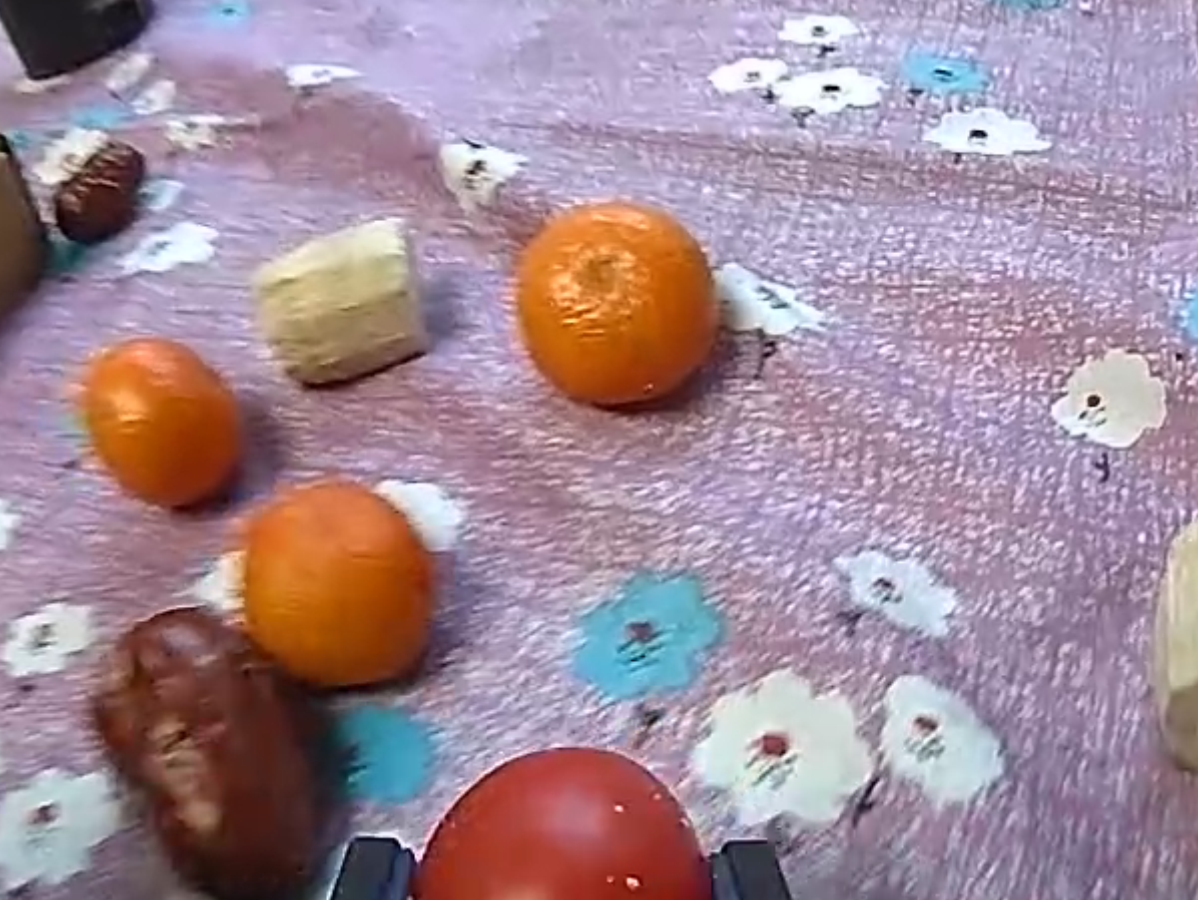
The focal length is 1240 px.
Which direction on screen, down or up, brings the orange at (335, 566) to the mandarin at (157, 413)? up
Looking at the gripper camera image, is the orange at (335, 566) narrower than 2 centimetres? Reply YES or NO. NO
With the wrist camera held in place, toward which side should the mandarin be moved to centre it horizontally in the image? right
